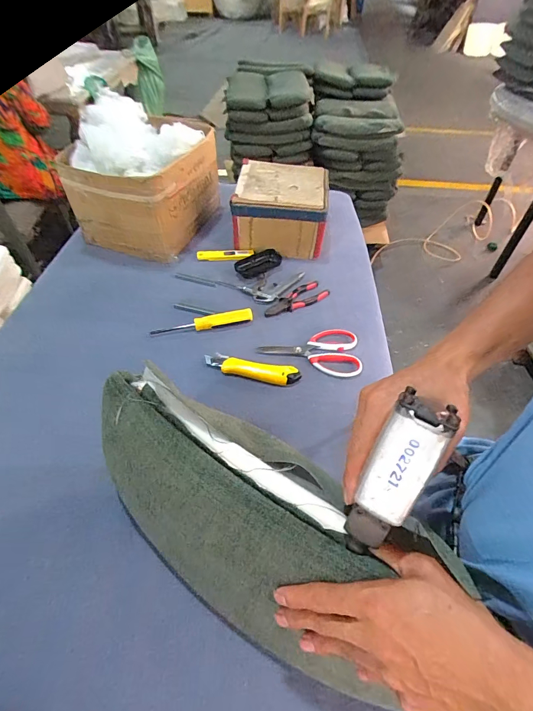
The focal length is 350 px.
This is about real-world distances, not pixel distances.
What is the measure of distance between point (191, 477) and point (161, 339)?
1.340 feet

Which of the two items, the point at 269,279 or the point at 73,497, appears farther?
the point at 269,279

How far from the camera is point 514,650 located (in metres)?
0.21

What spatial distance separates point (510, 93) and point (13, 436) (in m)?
2.23

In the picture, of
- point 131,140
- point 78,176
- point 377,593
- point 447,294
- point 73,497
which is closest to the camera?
point 377,593

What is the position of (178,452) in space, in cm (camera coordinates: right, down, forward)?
(-8.3, 9.1, 33.1)

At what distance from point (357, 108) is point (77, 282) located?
1912 mm

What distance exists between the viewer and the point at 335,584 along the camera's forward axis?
276 mm

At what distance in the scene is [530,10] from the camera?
1462 millimetres

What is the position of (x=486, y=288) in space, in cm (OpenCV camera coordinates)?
(133.3, -40.6, 214.7)

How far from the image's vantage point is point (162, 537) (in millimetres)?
395

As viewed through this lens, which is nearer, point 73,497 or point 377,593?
point 377,593

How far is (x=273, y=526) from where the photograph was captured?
11.57 inches

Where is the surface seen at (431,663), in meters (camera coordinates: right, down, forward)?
(0.104, 0.194, 0.223)

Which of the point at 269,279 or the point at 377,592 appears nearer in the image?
the point at 377,592

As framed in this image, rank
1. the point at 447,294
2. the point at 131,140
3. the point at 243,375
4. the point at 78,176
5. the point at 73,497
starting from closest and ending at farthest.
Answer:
the point at 73,497 → the point at 243,375 → the point at 78,176 → the point at 131,140 → the point at 447,294

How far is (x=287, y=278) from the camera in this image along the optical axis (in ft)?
2.64

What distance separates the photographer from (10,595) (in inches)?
16.21

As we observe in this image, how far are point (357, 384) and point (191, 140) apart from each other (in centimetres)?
68.8

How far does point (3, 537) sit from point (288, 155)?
6.807ft

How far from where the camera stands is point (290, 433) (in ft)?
1.83

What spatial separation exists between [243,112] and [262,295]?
154.7cm

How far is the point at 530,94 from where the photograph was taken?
61.54 inches
